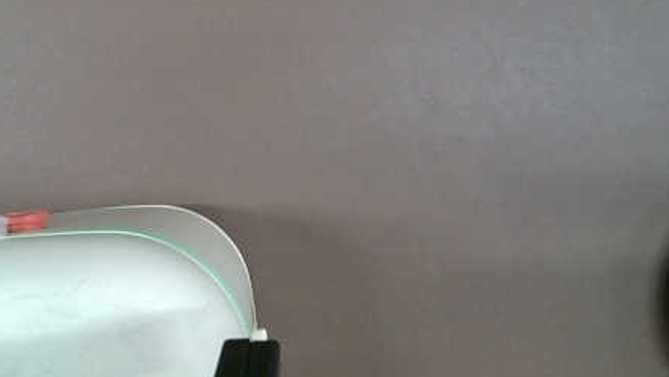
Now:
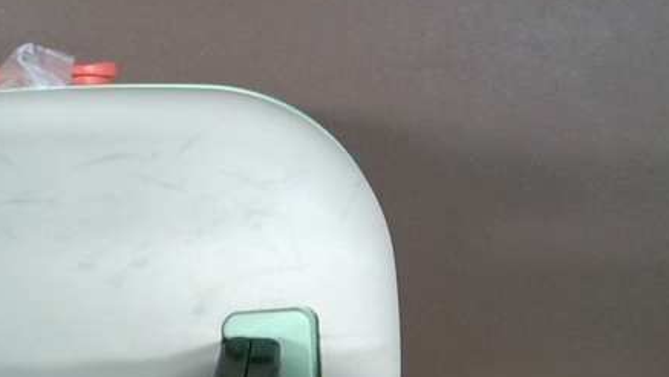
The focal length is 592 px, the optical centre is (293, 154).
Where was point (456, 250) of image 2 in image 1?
[372, 322]
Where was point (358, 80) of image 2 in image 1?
[278, 182]
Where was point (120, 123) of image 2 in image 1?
[34, 270]
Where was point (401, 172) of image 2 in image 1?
[319, 257]
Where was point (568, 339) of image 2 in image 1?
out of view
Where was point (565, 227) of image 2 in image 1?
[467, 297]
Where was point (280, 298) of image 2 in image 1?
out of view
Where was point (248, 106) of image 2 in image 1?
[127, 252]
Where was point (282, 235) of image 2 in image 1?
[150, 346]
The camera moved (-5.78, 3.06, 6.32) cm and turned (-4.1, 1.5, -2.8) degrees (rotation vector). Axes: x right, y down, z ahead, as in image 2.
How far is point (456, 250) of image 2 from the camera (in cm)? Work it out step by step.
Same point in image 1: (372, 322)
Lens distortion: small
With the camera's turn undone = (372, 322) rotated by (4.1, -1.5, 2.8) degrees = (348, 280)
Disparity in x = 348 - 456 = -108 px
Pixels from centre = 348 - 293 = 55 px
Depth = (focal length * move right - pixels from centre * move ahead) / disparity = (592 * (-5.78) - 55 * 6.32) / (-108) = (-3421.76 - 347.6) / (-108) = -3769.36 / (-108) = 34.9 cm
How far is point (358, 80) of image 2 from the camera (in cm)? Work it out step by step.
Same point in image 1: (278, 182)
Lens distortion: small
With the camera's turn undone = (278, 182) rotated by (4.1, -1.5, 2.8) degrees = (262, 138)
Disparity in x = 262 - 358 = -96 px
Pixels from centre = 262 - 293 = -31 px
Depth = (focal length * move right - pixels from centre * move ahead) / disparity = (592 * (-5.78) - (-31) * 6.32) / (-96) = (-3421.76 - (-195.92)) / (-96) = -3225.84 / (-96) = 33.6 cm
